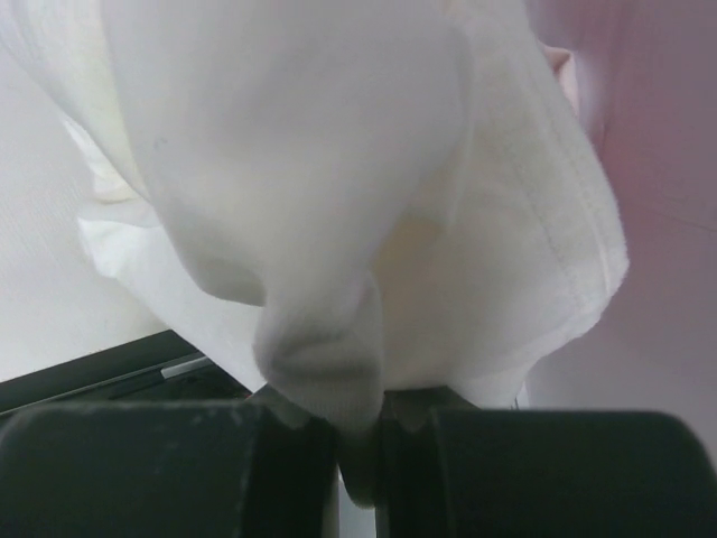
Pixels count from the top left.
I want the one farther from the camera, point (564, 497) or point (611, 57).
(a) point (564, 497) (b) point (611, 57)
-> b
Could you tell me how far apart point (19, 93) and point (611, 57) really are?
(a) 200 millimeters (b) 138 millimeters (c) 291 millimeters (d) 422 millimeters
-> d
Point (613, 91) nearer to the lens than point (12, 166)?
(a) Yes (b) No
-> a
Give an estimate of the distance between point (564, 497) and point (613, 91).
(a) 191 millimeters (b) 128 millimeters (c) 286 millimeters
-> a
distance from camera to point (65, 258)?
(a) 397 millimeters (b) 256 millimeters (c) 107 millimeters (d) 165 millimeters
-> a
